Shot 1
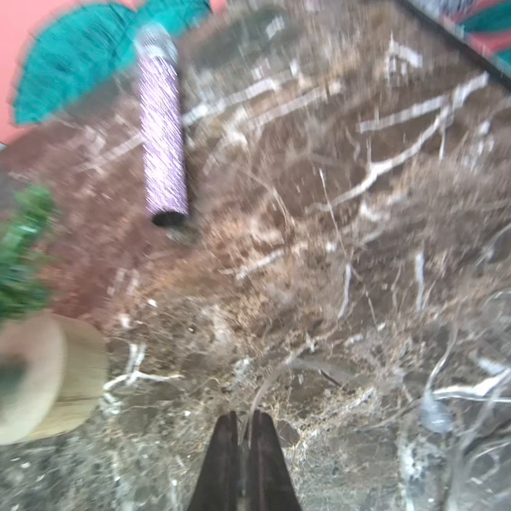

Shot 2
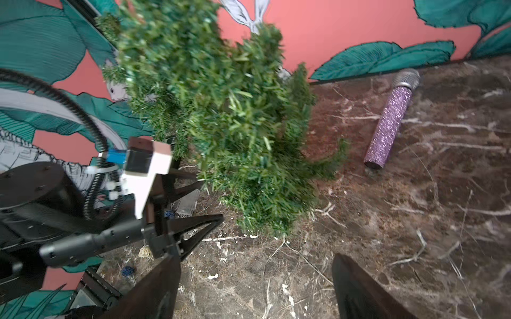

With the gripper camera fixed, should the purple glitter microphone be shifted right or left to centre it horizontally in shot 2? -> Left
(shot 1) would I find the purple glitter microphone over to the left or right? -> Left
